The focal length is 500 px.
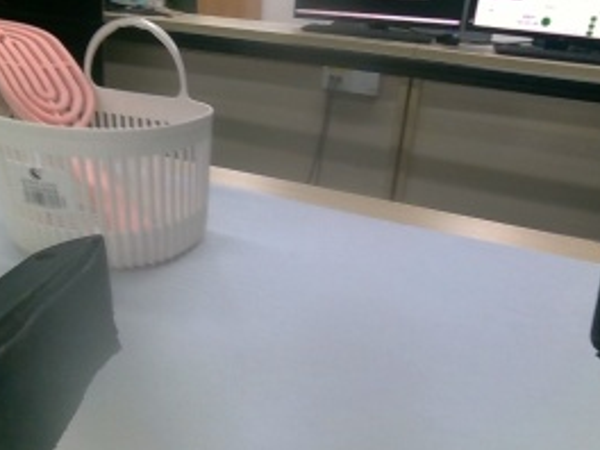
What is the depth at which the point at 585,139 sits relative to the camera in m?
1.33

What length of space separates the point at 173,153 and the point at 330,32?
1.39 m

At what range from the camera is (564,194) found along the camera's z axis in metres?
1.40

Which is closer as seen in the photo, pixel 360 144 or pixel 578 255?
pixel 578 255

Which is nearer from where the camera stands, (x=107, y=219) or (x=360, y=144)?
(x=107, y=219)

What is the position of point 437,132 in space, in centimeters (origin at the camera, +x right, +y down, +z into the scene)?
(41.2, -27.7, 147.2)

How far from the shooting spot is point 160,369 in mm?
257

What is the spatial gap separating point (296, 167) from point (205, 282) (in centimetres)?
135.6

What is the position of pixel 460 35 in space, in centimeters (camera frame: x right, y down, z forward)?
(54.0, -64.1, 164.4)

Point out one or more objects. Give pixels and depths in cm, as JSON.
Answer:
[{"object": "white slatted basket", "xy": [105, 180], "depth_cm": 30.3}, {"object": "pink hairbrush", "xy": [21, 71], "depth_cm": 35.7}]

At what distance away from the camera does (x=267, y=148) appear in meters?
1.68

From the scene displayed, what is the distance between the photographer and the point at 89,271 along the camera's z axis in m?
0.08

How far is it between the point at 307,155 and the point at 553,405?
1430 millimetres

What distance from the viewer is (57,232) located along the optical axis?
0.32 meters

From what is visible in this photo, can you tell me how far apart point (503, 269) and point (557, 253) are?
0.14 meters

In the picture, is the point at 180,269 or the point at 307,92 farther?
the point at 307,92

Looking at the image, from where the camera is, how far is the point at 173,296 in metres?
0.32

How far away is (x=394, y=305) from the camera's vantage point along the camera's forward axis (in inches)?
12.57
